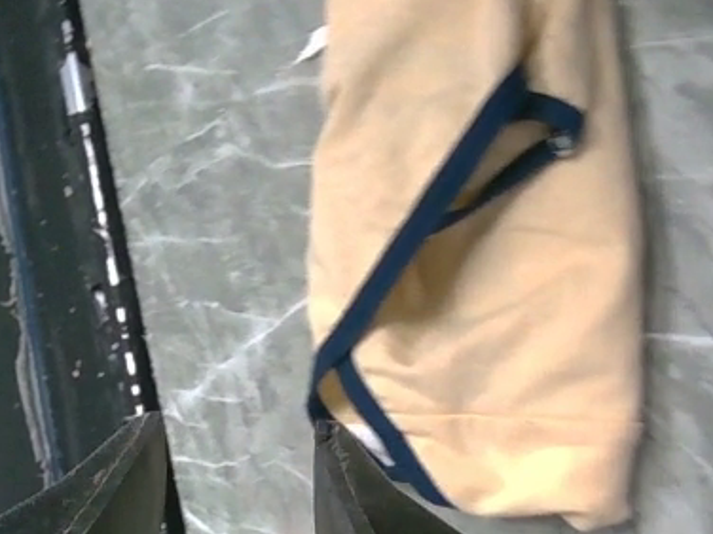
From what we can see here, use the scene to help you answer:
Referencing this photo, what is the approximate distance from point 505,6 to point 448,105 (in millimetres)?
29

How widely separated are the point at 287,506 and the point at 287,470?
0.01 m

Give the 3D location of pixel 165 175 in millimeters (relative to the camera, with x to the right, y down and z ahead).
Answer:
(-77, -37, 329)

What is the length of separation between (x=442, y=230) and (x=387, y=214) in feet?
0.05

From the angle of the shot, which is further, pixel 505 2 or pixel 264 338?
pixel 264 338

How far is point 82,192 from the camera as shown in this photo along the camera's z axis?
1.170ft

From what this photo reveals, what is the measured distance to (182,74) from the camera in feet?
1.08

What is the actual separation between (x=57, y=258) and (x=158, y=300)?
0.07 meters

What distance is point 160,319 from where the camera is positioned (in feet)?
1.06

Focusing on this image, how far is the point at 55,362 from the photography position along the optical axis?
356mm

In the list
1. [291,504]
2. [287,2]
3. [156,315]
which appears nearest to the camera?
[291,504]

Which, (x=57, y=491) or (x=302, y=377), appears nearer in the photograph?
(x=57, y=491)

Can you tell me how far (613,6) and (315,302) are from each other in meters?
0.11

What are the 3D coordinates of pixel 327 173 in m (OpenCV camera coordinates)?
(-0.009, -0.027, 0.247)

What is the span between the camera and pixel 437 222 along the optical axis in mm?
223

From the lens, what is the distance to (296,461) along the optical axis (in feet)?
0.91

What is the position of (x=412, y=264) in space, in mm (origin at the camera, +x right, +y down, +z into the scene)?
(15, 0, 239)

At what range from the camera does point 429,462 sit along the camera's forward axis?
224 millimetres

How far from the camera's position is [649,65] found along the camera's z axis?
0.749 feet

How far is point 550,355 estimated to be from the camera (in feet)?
0.70

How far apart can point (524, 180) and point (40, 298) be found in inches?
9.46

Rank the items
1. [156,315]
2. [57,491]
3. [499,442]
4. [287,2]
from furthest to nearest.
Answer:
[156,315]
[287,2]
[499,442]
[57,491]

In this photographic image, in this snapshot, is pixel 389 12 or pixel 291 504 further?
pixel 291 504
